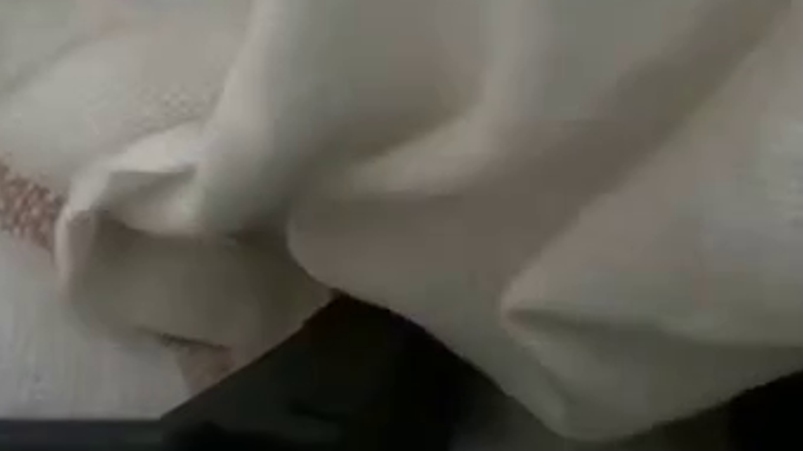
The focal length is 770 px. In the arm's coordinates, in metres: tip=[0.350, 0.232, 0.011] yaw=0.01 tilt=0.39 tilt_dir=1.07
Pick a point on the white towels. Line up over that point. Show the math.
White towels: pixel (693, 60)
Where the gripper would land: (578, 269)
Offset right in the picture ≈ -0.005 m (measured in the arm's xy plane; from this camera angle, the point appears right of the landing spot)
Offset up in the picture ≈ 0.025 m
Picture right, in the arm's axes = (cos(yaw), sin(yaw)) = (cos(0.01), sin(0.01)) = (1.000, 0.010)
Picture up, in the arm's axes = (-sin(yaw), cos(yaw)) = (-0.010, 1.000)
Move = offset right · picture right + offset up · picture up = -0.005 · (1.000, 0.010) + 0.025 · (-0.010, 1.000) = (-0.005, 0.025) m
New position = tip + move = (0.350, 0.232) + (-0.005, 0.025) = (0.345, 0.257) m
Length of the move = √((-0.005)² + 0.025²) = 0.025 m
Lined up before the move (within 0.02 m)? 0.025 ≥ 0.02, so no
